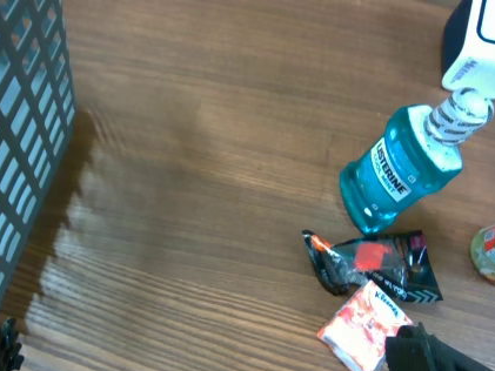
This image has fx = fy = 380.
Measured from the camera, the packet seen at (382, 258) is 38 centimetres away.
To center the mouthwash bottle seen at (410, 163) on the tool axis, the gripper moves 17 centimetres right and 3 centimetres down.
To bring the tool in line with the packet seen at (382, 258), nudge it right.
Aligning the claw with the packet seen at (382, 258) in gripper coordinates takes 18 centimetres right and 13 centimetres down.
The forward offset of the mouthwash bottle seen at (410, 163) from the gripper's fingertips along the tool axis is 23 centimetres.
